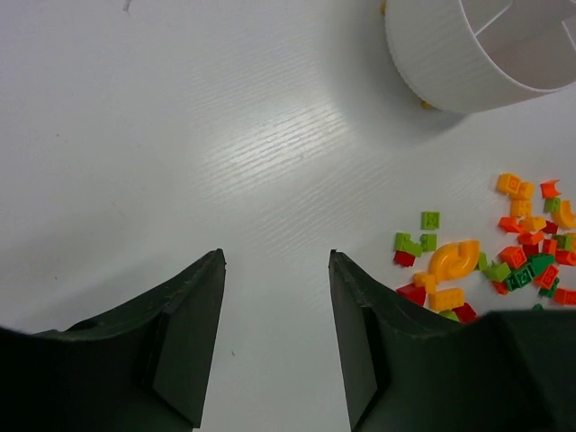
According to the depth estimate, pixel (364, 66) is 29.6 cm from the camera.
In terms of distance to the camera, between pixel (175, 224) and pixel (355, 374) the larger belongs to pixel (175, 224).
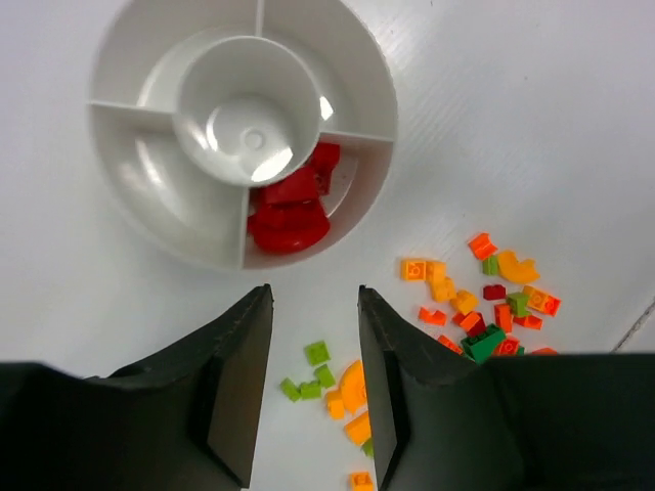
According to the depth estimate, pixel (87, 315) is 27.7 cm from the camera.
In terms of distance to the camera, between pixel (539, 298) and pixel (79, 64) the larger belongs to pixel (539, 298).
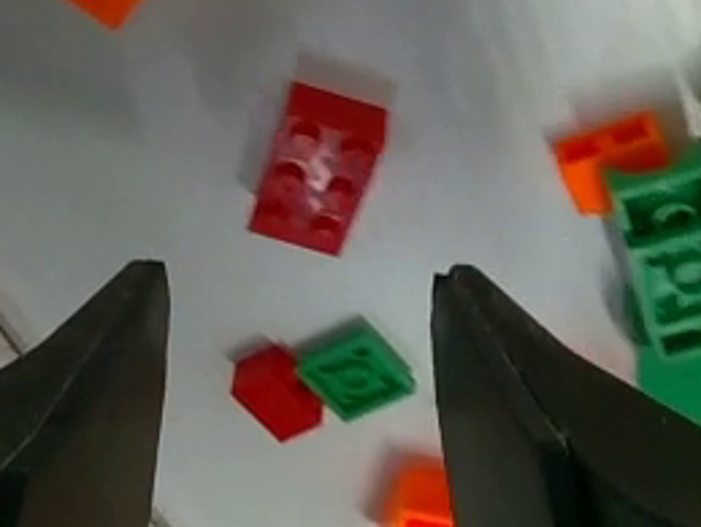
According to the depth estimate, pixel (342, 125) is 16.0 cm from the camera.
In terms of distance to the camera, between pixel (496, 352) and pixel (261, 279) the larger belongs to pixel (261, 279).
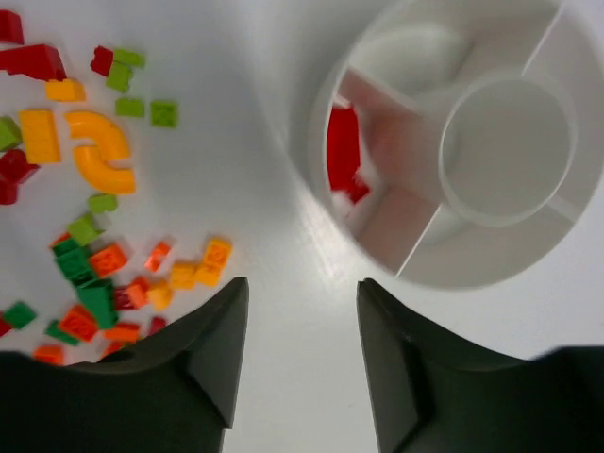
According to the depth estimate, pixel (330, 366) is 30.4 cm from the camera.
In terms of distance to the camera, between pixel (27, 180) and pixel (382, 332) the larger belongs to pixel (27, 180).
